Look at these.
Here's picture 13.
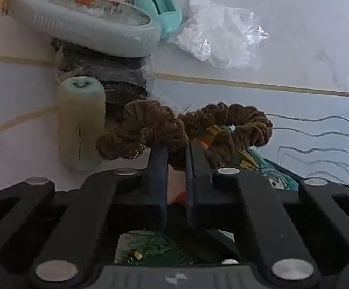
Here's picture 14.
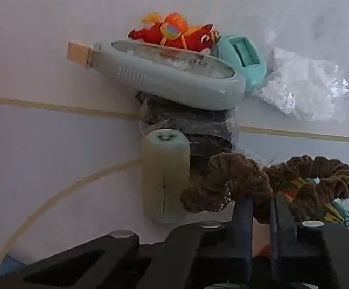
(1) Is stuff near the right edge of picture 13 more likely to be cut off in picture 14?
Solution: Yes.
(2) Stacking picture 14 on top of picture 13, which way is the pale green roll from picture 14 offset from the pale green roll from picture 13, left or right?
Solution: Right.
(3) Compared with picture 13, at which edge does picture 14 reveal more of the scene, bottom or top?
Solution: Top.
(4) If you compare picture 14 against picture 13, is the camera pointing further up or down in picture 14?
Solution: Up.
